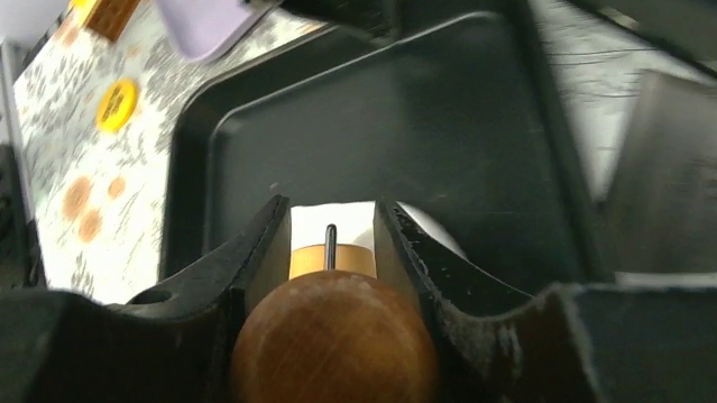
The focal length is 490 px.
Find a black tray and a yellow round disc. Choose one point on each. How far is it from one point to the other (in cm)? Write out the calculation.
Black tray: pixel (420, 121), depth ≈ 26.1 cm
Yellow round disc: pixel (119, 102), depth ≈ 42.7 cm
Offset across the image ≈ 23.8 cm
Depth offset = 42.7 − 26.1 = 16.6 cm
Total distance = √(offset across the image² + depth offset²) = √(23.8² + 16.6²) = 29.0 cm
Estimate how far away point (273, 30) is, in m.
0.35
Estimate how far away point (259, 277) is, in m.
0.09
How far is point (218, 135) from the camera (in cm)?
34.5
